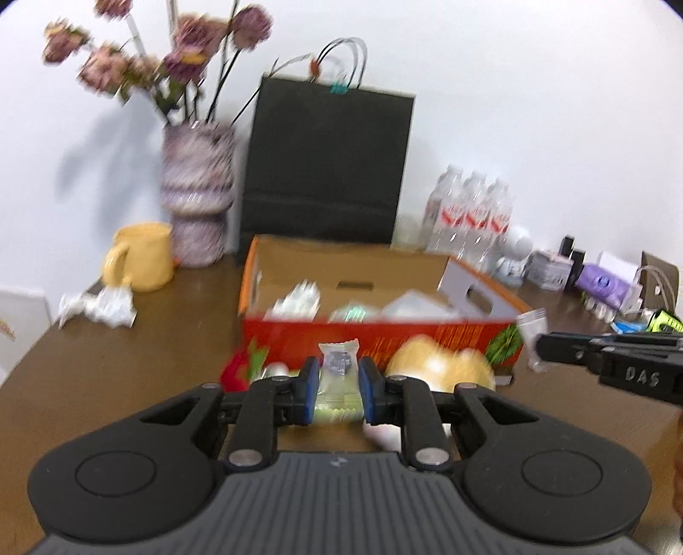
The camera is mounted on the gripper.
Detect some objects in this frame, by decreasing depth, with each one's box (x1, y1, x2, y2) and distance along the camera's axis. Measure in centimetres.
1. clear plastic water bottle: [453, 172, 490, 267]; 61.5 cm
2. clear plastic water bottle: [473, 179, 514, 273]; 61.5 cm
3. clear plastic water bottle: [423, 165, 462, 252]; 60.3 cm
4. red cardboard box: [239, 236, 530, 385]; 51.0 cm
5. black paper bag: [240, 77, 414, 249]; 47.6 cm
6. marbled purple vase: [161, 122, 234, 267]; 43.6 cm
7. yellow mug: [102, 222, 173, 292]; 38.3 cm
8. crumpled white tissue: [266, 280, 321, 321]; 34.4 cm
9. dried pink flower: [128, 56, 161, 88]; 33.2 cm
10. crumpled white tissue: [58, 286, 137, 328]; 32.2 cm
11. dried pink flower: [232, 5, 273, 50]; 30.9 cm
12. dried pink flower: [163, 50, 206, 83]; 30.8 cm
13. yellow plush toy: [363, 336, 495, 451]; 25.9 cm

